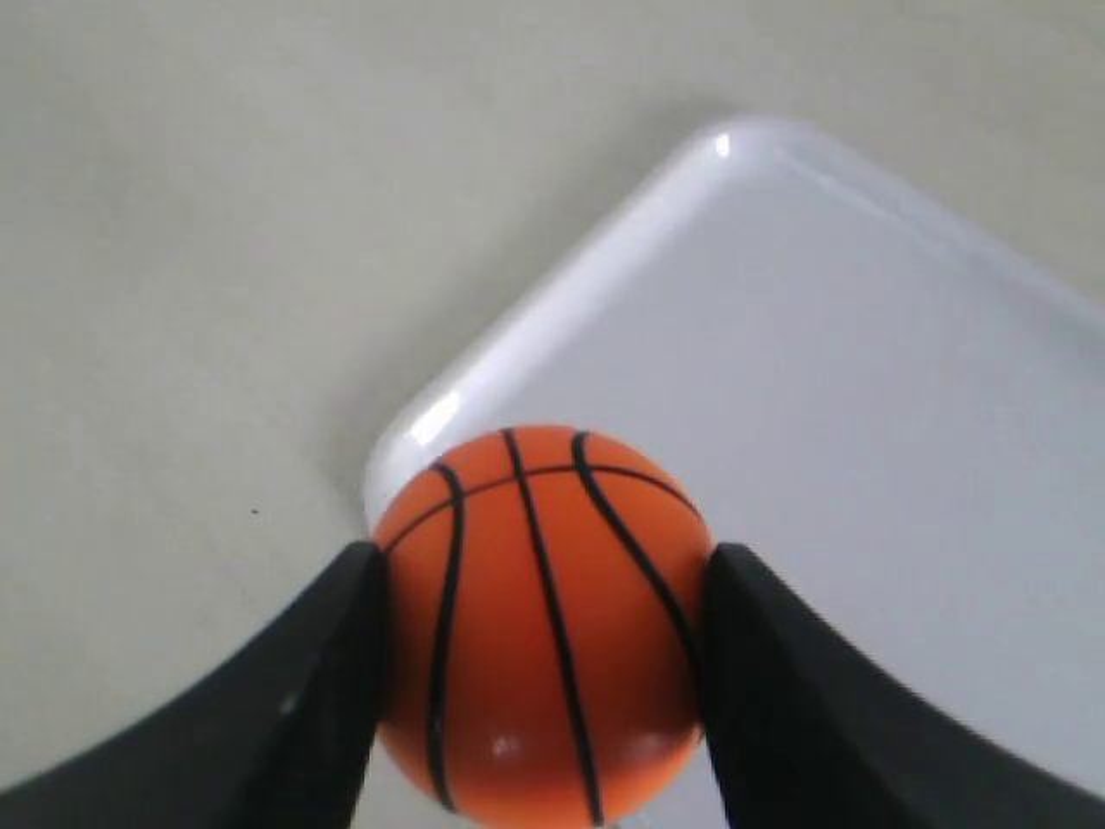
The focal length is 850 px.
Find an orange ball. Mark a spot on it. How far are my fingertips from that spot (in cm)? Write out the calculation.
Where the fingertips would meet: pixel (546, 605), depth ~ 12.0 cm
Orange ball: pixel (539, 624), depth ~ 10.4 cm
Ahead = object depth - fingertip depth = 10.4 - 12.0 = -1.6 cm
Right of the fingertips ~ -0.1 cm
Down from the fingertips ~ -0.2 cm
Distance = sqrt(ahead**2 + right**2 + down**2) = sqrt((-1.6)**2 + (-0.1)**2 + (-0.2)**2) = 1.6 cm
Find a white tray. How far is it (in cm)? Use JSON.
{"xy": [864, 382], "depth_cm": 25.1}
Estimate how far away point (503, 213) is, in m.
0.292
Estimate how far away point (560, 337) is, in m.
0.269
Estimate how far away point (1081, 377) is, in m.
0.243
